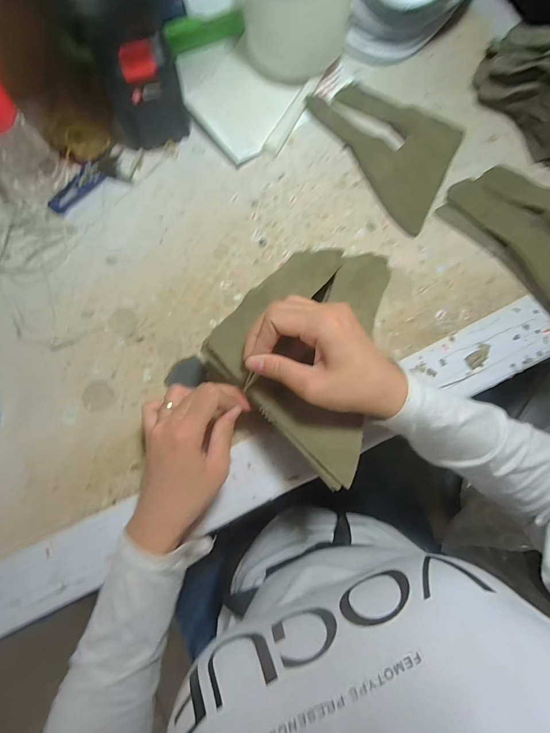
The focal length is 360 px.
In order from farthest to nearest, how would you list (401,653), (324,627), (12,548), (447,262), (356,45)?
(356,45) > (447,262) > (12,548) > (324,627) > (401,653)

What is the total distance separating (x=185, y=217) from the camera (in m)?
0.400

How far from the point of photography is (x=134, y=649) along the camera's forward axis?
0.268 meters

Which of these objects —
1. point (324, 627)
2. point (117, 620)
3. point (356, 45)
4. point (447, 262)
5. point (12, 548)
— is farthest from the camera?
point (356, 45)

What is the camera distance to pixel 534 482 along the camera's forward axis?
0.929 ft

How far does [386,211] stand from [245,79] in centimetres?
24.5

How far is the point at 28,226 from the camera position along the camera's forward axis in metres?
0.395

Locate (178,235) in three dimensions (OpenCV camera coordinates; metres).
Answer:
(-0.107, -0.145, 0.395)

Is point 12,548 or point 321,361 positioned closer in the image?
point 321,361

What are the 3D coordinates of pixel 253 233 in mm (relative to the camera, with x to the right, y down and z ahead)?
(-24, -150, 401)

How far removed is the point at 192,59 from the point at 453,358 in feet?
1.568

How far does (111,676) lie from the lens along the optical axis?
10.31 inches

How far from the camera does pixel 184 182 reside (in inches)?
16.30

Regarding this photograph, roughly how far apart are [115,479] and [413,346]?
1.057 ft

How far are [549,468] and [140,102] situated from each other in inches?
19.97

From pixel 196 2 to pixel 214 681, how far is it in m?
0.673

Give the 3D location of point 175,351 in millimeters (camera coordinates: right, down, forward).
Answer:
(-102, -15, 368)

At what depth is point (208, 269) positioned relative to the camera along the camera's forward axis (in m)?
0.387

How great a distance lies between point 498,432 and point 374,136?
0.369 metres

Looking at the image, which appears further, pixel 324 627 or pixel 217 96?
pixel 217 96

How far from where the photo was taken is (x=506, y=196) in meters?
0.407

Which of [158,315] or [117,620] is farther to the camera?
[158,315]

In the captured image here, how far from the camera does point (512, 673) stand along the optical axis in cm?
16.2
